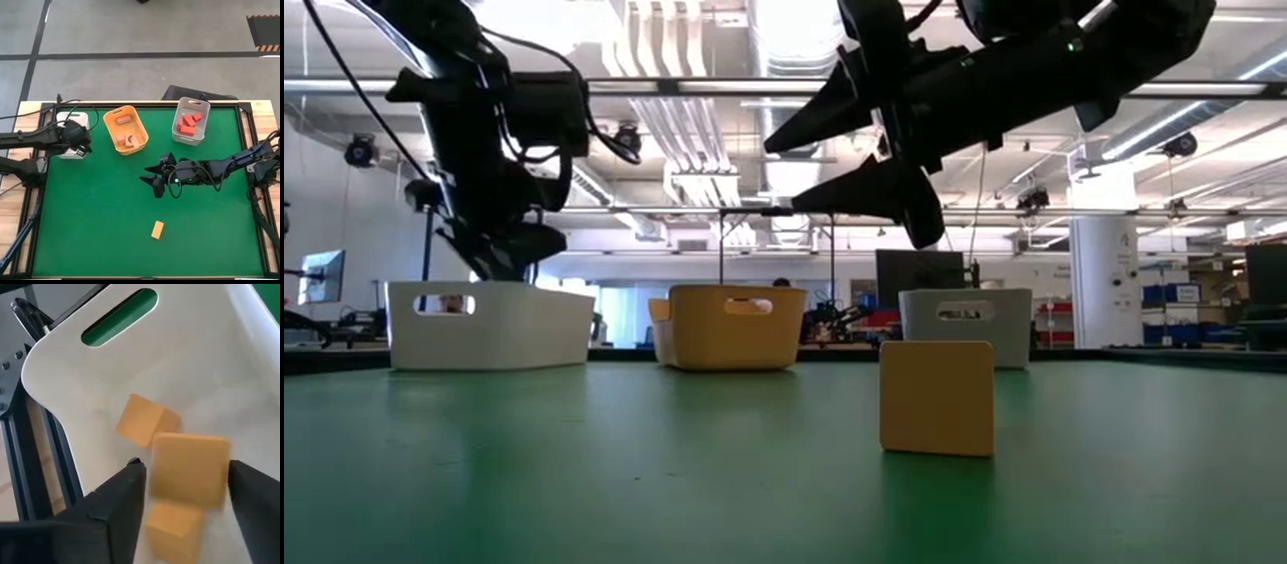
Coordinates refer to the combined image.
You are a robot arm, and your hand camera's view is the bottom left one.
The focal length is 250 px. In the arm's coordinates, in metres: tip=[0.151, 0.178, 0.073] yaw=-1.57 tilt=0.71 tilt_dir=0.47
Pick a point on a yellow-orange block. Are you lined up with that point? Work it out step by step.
Yellow-orange block: at (189, 468)
Where the gripper would land, going straight down: (188, 470)
Error right in the image: about 0.003 m
Error up in the image: about 0.000 m
Image right, in the arm's axes = (cos(yaw), sin(yaw)) = (cos(-1.57), sin(-1.57)) = (0.001, -1.000)
Image up, in the arm's axes = (-sin(yaw), cos(yaw)) = (1.000, 0.001)
Move = error right * image right + error up * image up = 0.003 * (0.001, -1.000) + 0.000 * (1.000, 0.001) = (0.000, -0.003) m
Goal = tip + move = (0.151, 0.178) + (0.000, -0.003) = (0.151, 0.175) m
Length of the move = sqrt(0.000^2 + (-0.003)^2) = 0.003 m
Lined up (within 0.02 m)? 0.003 < 0.02, so yes
